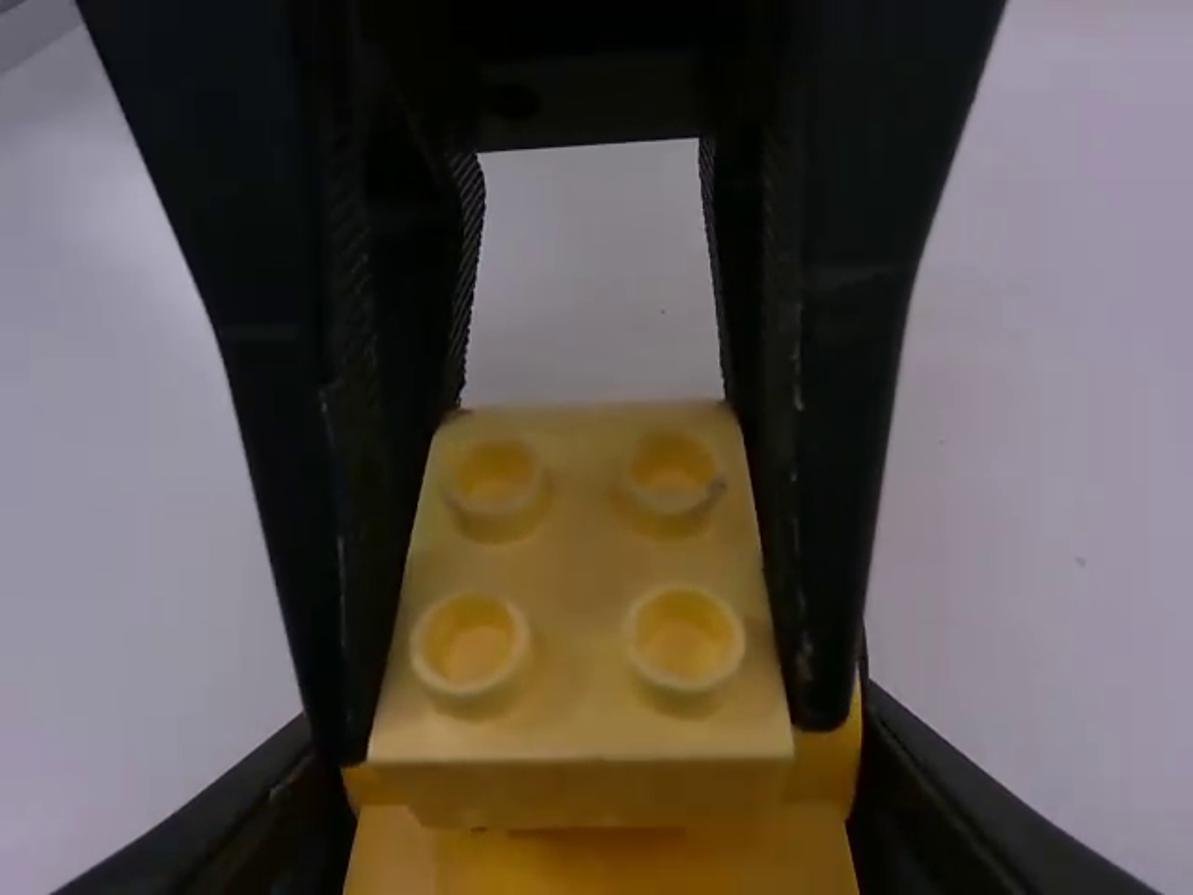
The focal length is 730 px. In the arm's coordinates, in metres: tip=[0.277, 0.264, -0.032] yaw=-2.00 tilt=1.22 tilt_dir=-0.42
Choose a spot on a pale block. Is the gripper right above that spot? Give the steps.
Pale block: pixel (582, 577)
Spot straight below the gripper: (604, 724)
Offset right in the image ≈ -0.001 m
Offset up in the image ≈ 0.000 m
Image right, in the arm's axes = (cos(yaw), sin(yaw)) = (cos(-2.00), sin(-2.00)) = (-0.416, -0.909)
Image up, in the arm's axes = (-sin(yaw), cos(yaw)) = (0.909, -0.416)
Move = offset right × image right + offset up × image up = -0.001 × (-0.416, -0.909) + 0.000 × (0.909, -0.416) = (0.000, 0.001) m
Goal = tip + move = (0.277, 0.264) + (0.000, 0.001) = (0.277, 0.265) m
Length of the move = √(0.000² + 0.001²) = 0.001 m
Lined up (within 0.02 m)? 0.001 < 0.02, so yes
